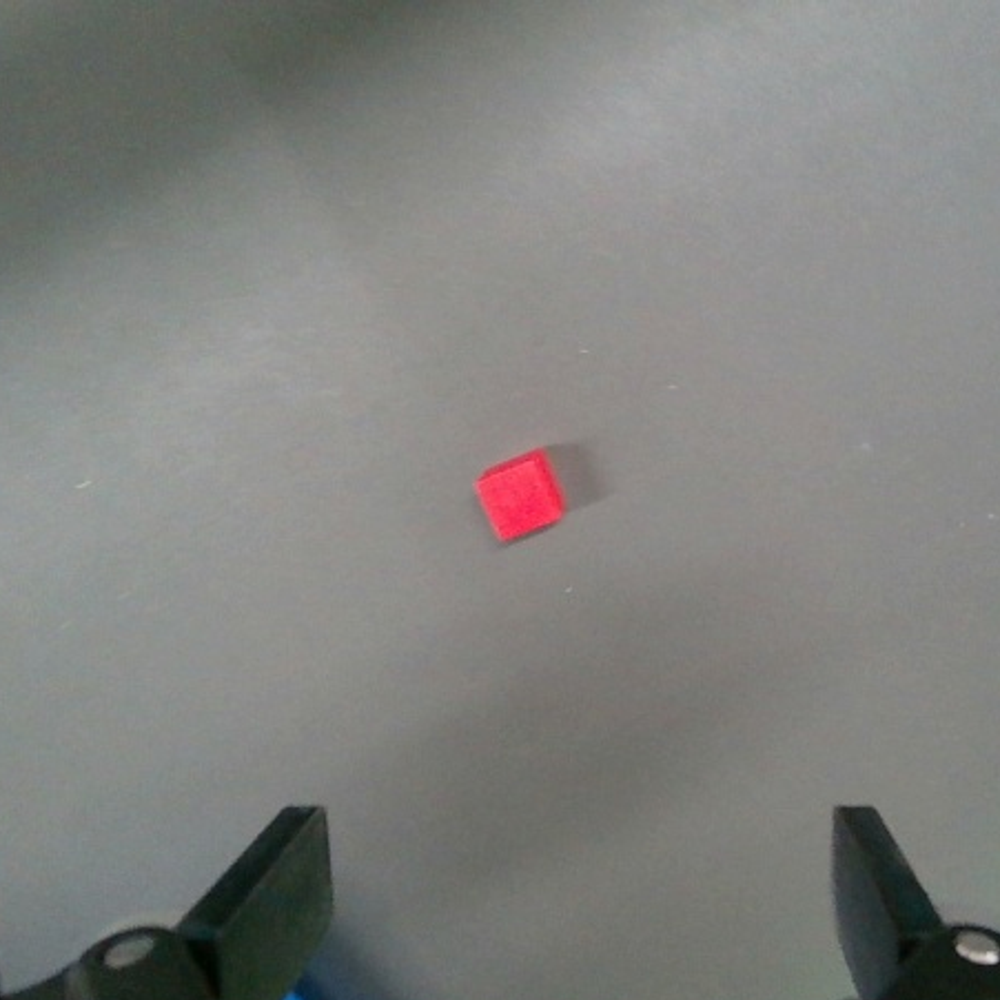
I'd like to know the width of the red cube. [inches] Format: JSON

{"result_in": 1.6}

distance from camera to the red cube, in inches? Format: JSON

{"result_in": 18.1}

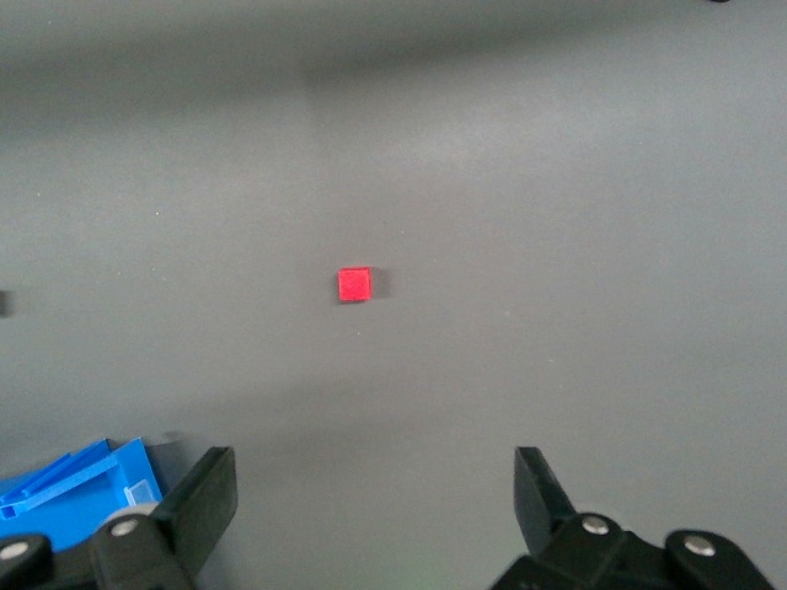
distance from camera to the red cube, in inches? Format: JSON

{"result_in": 22.3}

